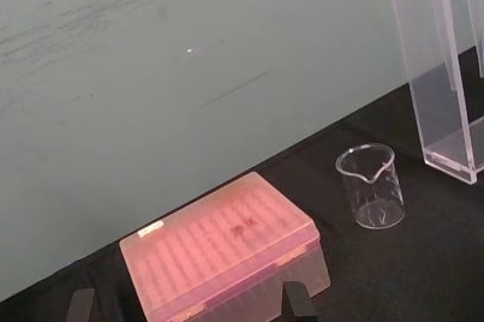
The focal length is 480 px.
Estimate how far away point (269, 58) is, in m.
0.71
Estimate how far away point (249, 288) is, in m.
0.29
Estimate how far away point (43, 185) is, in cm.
66.4
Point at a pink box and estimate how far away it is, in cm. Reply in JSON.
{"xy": [223, 260], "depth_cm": 30.1}
